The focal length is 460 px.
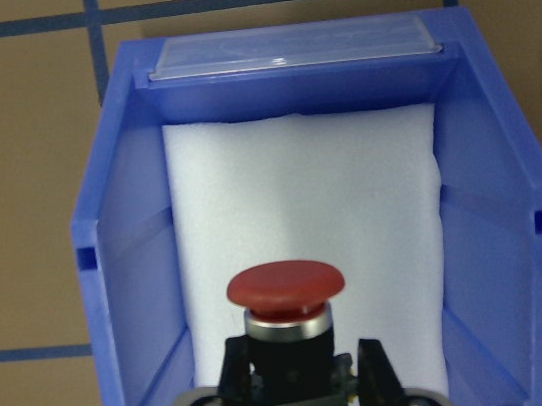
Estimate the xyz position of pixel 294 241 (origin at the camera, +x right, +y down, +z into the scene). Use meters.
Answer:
(0.015, 0.025, 0.301)

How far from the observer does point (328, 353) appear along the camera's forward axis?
0.143 meters

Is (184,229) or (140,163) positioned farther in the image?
(184,229)

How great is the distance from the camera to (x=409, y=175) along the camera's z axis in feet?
0.957

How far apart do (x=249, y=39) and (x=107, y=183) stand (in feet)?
0.385

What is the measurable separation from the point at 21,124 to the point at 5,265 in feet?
0.342

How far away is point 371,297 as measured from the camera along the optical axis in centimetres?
30.4

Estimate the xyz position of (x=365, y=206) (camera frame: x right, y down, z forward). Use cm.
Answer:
(6.0, 0.2, 29.6)

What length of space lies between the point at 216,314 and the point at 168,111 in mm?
135

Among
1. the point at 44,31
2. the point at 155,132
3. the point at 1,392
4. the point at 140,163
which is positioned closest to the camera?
the point at 140,163

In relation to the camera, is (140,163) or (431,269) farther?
(431,269)

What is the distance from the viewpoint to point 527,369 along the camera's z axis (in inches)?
7.89

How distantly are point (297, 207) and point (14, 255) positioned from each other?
213mm

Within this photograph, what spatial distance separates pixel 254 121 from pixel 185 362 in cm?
16.0

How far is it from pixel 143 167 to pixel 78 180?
0.097m

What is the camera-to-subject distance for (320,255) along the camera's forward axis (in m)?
0.301

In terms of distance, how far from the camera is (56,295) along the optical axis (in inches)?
13.61

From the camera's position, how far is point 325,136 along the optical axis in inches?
11.47

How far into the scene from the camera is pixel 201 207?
300mm

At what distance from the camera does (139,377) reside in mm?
231

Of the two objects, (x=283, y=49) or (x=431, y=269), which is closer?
(x=283, y=49)

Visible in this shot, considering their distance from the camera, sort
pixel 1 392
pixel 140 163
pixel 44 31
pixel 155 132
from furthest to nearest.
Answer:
pixel 1 392, pixel 44 31, pixel 155 132, pixel 140 163

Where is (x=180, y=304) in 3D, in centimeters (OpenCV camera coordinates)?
(-5.9, 6.7, 30.7)
